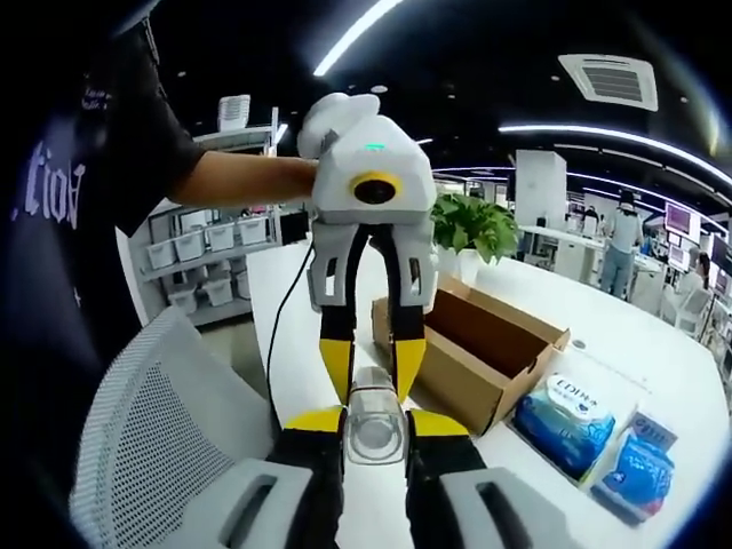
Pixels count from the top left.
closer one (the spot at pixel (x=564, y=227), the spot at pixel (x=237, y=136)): the spot at pixel (x=237, y=136)
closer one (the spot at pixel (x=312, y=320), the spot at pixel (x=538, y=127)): the spot at pixel (x=312, y=320)
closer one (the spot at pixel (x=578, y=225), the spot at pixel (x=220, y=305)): the spot at pixel (x=220, y=305)
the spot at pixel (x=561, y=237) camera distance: 2.49 m
